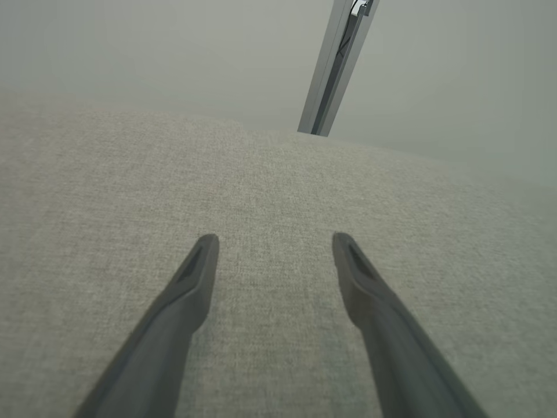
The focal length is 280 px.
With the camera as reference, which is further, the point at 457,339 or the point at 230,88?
the point at 230,88

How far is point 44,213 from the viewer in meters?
0.130

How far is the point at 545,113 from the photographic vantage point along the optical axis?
57.6 cm

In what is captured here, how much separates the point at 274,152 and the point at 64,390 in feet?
0.640

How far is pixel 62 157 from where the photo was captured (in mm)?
169

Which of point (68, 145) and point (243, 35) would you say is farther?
point (243, 35)

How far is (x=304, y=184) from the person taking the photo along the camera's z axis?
200 mm

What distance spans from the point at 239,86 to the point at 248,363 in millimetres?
521

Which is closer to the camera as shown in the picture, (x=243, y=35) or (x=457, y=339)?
(x=457, y=339)

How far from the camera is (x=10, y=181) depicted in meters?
0.143

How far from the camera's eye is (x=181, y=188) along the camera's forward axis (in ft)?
0.547

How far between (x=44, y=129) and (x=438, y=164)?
0.350 meters

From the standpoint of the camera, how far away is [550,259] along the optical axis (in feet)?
0.630

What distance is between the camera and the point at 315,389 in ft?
0.309

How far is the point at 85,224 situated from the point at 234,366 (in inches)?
3.74

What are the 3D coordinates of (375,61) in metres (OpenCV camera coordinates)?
(0.177, -0.270, 0.526)

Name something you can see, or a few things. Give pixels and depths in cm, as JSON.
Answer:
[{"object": "slanted metal post", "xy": [335, 64], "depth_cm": 53.6}, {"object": "plain pale wall", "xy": [83, 46], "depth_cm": 47.4}]

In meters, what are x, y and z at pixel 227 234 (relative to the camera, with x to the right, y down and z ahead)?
(-0.026, 0.013, 0.144)
